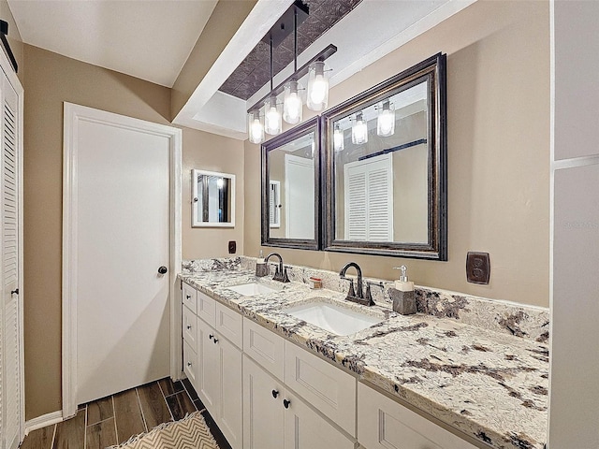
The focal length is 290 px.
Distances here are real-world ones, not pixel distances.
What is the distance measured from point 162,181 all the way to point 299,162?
1.10 m

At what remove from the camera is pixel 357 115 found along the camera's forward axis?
5.20 feet

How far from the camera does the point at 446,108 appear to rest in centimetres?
121

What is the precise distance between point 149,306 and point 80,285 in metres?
0.47

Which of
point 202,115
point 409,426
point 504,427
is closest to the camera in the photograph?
point 504,427

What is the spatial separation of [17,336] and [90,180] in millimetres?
988

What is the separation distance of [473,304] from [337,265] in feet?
2.52

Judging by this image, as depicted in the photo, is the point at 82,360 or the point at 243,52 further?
the point at 82,360

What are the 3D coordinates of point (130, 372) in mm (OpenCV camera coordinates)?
(-1230, 1080, 2121)

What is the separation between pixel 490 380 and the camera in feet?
2.30

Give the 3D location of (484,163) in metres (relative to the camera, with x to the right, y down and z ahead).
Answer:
(0.69, -0.23, 1.10)

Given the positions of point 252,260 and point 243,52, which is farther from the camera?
point 252,260

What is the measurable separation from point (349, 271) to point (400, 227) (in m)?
0.40

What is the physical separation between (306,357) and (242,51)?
1.38 meters

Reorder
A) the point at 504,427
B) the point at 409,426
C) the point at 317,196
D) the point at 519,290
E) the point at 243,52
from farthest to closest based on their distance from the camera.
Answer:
the point at 317,196, the point at 243,52, the point at 519,290, the point at 409,426, the point at 504,427

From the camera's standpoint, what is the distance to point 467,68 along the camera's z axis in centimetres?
114

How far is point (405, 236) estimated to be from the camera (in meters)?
1.36

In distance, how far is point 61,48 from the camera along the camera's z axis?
1.79m

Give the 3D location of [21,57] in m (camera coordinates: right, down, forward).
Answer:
(-1.60, -0.96, 1.68)

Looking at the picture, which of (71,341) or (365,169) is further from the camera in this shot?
(71,341)

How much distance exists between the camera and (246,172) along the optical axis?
2.65m

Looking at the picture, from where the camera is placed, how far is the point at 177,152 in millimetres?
2311

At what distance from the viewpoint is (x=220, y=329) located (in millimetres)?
1588
